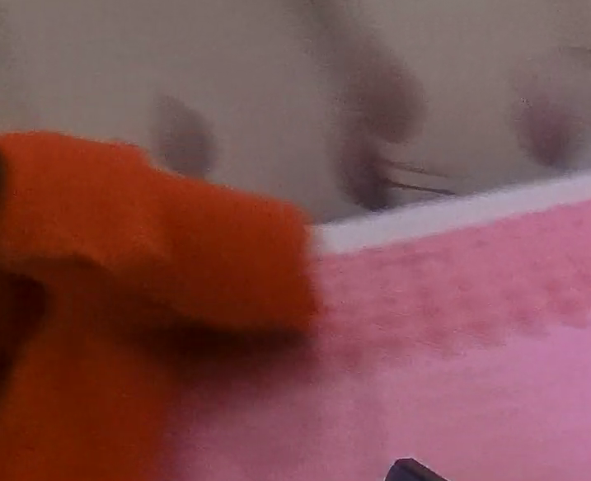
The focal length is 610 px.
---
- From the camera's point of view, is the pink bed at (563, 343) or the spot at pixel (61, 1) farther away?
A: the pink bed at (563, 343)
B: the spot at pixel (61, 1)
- B
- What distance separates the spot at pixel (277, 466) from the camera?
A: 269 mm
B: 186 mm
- A
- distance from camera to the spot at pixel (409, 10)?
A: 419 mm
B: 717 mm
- A
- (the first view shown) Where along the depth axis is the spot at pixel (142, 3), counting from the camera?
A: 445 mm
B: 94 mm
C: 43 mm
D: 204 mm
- A
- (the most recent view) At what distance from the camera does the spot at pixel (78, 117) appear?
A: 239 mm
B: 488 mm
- B
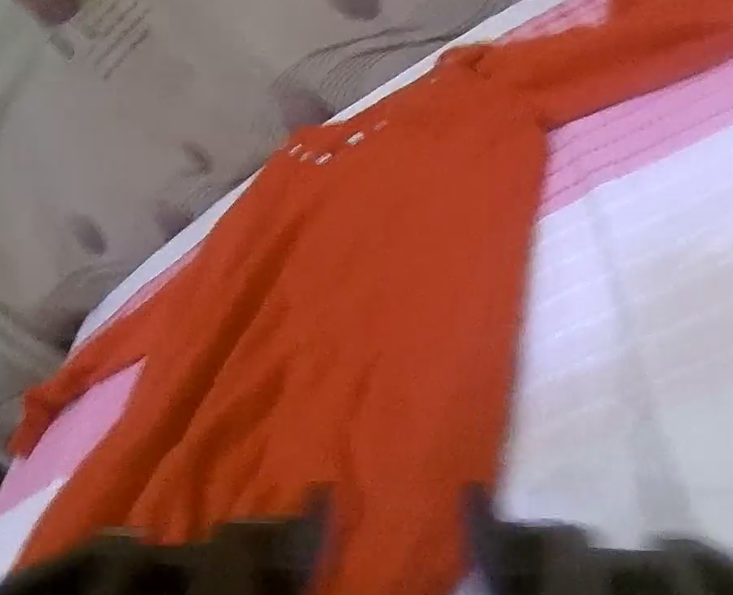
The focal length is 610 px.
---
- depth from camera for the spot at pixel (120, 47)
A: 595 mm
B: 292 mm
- A
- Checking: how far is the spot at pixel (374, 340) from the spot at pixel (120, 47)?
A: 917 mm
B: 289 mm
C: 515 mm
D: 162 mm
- C
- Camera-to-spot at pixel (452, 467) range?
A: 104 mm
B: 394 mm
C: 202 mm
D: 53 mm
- C
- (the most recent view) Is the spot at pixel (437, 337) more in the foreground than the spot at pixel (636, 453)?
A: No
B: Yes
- A
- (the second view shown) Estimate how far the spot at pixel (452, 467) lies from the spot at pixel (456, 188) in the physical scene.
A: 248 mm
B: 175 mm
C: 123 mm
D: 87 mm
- B
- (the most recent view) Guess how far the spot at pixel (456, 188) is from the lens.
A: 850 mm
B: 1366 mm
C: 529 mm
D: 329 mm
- D
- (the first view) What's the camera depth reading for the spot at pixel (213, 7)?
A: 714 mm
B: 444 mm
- B
